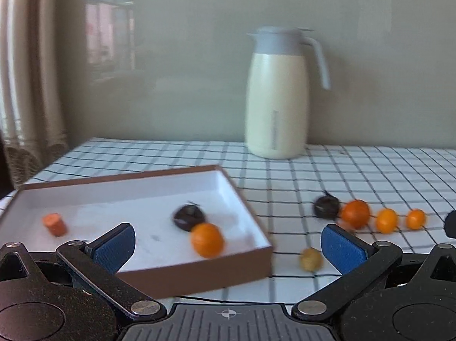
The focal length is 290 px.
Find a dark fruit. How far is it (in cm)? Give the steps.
Location: (189, 216)
Opposite edges: (175, 225), (201, 209)
Apparent size = sqrt((201 - 175)^2 + (225 - 209)^2) = 31 px
True size ≈ 3.9 cm
Distance = focal length * true size / apparent size = 290 * 3.9 / 31 = 36.5 cm
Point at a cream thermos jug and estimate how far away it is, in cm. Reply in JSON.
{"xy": [276, 93], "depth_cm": 53.9}
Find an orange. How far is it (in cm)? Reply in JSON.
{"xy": [207, 239], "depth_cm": 29.5}
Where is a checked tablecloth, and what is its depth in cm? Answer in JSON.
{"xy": [399, 169], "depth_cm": 53.2}
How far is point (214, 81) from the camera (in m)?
0.663
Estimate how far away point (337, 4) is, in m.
0.567
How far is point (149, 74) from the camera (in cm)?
67.2
